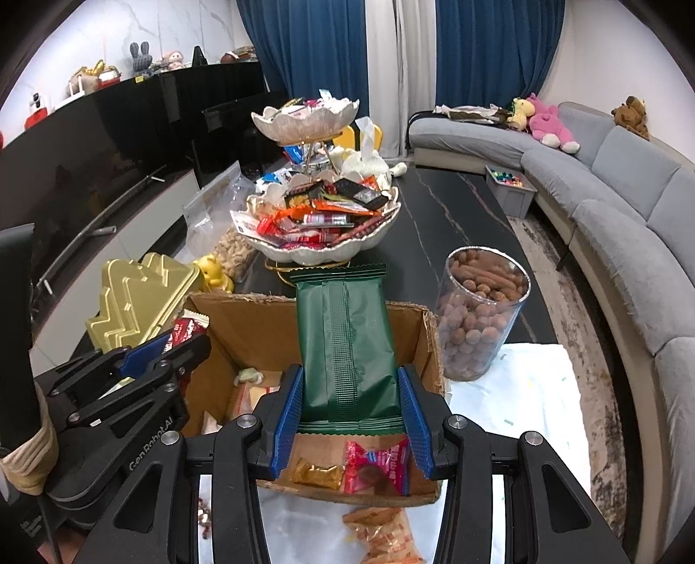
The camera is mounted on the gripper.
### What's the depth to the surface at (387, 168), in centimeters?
Roughly 62.7 cm from the viewpoint.

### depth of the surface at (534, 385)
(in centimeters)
That's 28.6 cm.

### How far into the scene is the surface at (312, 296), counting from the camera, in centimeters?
Approximately 13.9 cm.

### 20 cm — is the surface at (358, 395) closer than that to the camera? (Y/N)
Y.

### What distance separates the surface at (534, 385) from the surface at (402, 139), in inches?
Estimated: 90.1 in.

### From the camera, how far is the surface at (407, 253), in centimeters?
Depth: 50.1 cm.

